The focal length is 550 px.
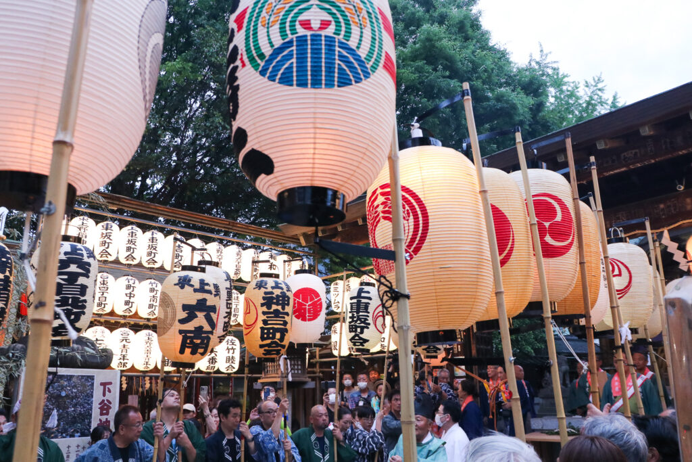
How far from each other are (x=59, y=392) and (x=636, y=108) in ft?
28.8

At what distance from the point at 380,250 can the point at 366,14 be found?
99 centimetres

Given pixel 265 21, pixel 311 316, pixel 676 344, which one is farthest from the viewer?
pixel 311 316

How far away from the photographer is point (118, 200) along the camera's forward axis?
10758 mm

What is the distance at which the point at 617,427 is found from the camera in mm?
2307

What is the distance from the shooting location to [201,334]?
7035mm

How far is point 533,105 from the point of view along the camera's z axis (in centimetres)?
2044

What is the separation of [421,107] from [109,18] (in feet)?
54.8

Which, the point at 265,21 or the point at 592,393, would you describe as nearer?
the point at 265,21

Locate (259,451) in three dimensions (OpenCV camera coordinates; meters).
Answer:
(-0.88, 2.25, 5.59)

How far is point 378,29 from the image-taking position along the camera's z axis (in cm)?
231

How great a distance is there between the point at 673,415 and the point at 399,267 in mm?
1932

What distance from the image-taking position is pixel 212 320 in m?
7.17

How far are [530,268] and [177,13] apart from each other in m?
17.1

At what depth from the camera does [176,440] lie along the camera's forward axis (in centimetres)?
545

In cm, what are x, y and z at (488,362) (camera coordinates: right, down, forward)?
(83, 76, 318)

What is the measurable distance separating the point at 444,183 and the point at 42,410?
2.58 meters

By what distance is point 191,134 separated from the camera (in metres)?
17.6

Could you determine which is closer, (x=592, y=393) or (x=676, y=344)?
(x=676, y=344)

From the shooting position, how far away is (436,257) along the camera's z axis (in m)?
3.25

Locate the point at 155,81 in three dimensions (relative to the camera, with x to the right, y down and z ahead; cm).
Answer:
(-75, -59, 215)

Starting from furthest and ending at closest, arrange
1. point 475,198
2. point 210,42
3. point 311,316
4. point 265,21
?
point 210,42 > point 311,316 > point 475,198 > point 265,21
